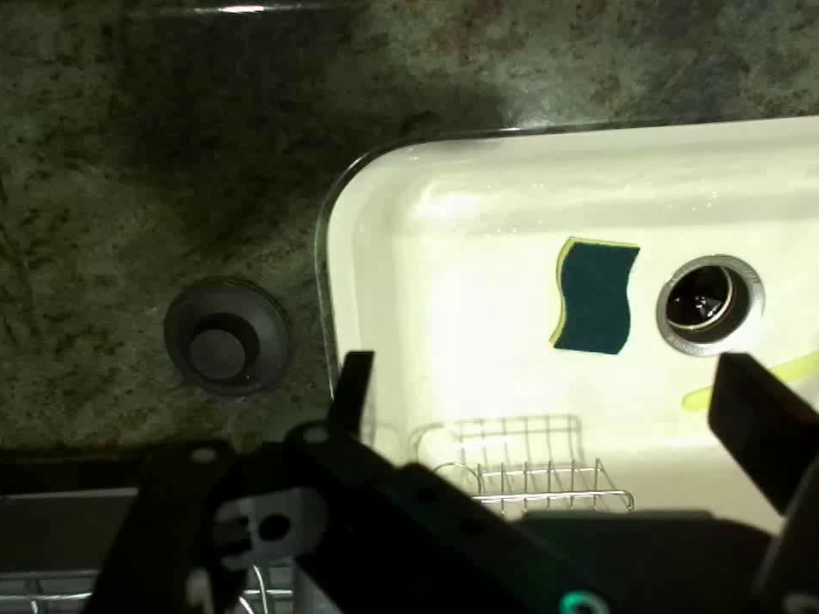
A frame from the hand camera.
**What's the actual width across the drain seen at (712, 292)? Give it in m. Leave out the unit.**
0.105

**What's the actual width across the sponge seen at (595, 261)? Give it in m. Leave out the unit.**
0.070

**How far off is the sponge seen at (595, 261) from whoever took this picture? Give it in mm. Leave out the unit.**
632

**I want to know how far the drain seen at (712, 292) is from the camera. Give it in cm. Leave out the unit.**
66.1

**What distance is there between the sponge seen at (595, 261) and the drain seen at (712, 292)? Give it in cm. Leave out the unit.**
13.9

